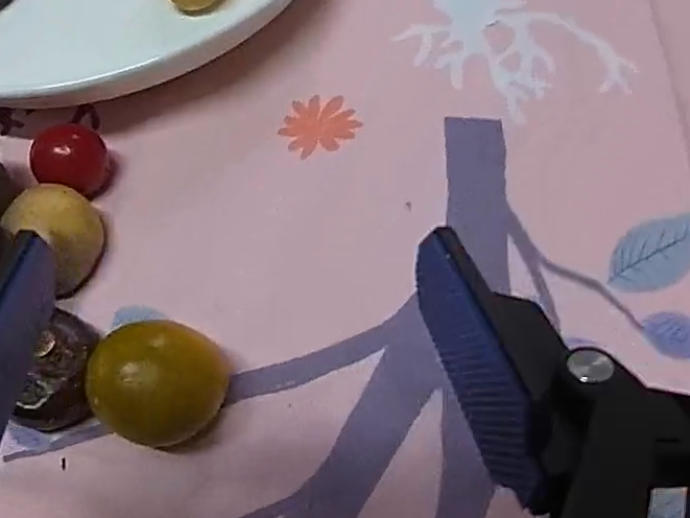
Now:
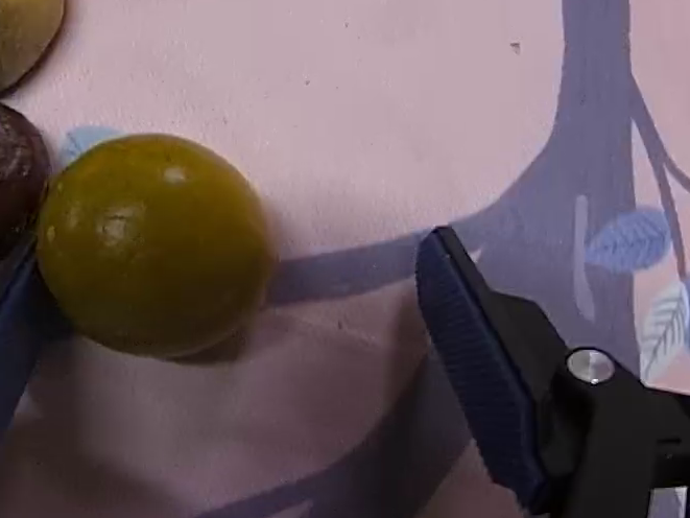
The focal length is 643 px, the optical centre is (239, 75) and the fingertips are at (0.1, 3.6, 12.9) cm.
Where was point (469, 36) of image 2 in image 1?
[372, 208]
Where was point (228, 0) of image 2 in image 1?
[207, 215]
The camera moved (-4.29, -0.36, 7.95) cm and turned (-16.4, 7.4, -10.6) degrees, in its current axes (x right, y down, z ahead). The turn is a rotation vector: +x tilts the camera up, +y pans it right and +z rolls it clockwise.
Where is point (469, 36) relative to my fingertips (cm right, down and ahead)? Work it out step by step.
In image 1: (372, 208)
Lens distortion: small
Without the rotation = (372, 208) rotated by (16.4, -7.4, 10.6) degrees = (276, 36)
Shift in x = 276 − 469 = -193 px
Pixels from centre = 276 − 239 = 37 px
Depth = (focal length × move right − pixels from centre × move ahead) ÷ shift = (643 × (-4.29) − 37 × 7.95) ÷ (-193) = (-2758.47 − 294.15) ÷ (-193) = -3052.62 ÷ (-193) = 15.8 cm
Right of the camera ≈ 5.9 cm
Down from the camera ≈ -1.0 cm
From the fingertips = (right, down, depth) − fingertips = (5.9, -1.0, 15.8) − (0.1, 3.6, 12.9) = (5.8, -4.6, 2.9) cm
If I closed now, would that point be between the fingertips? no
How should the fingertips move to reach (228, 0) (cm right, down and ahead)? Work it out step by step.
In image 1: (207, 215)
Lens distortion: small
Without the rotation = (207, 215) rotated by (16.4, -7.4, 10.6) degrees = (116, 14)
Shift in x = 116 − 228 = -112 px
Pixels from centre = 116 − 239 = -123 px
Depth = (focal length × move right − pixels from centre × move ahead) ÷ shift = (643 × (-4.29) − (-123) × 7.95) ÷ (-112) = (-2758.47 − (-977.85)) ÷ (-112) = -1780.62 ÷ (-112) = 15.9 cm
Right of the camera = (x − centre x) × depth ÷ focal length = (228 − 239) × 15.9 ÷ 643 = -0.3 cm
Down from the camera = (y − centre y) × depth ÷ focal length = (0 − 75) × 15.9 ÷ 643 = -1.9 cm
From the fingertips = (right, down, depth) − fingertips = (-0.3, -1.9, 15.9) − (0.1, 3.6, 12.9) = (-0.4, -5.5, 3.0) cm
If I closed now, would that point be between the fingertips? no
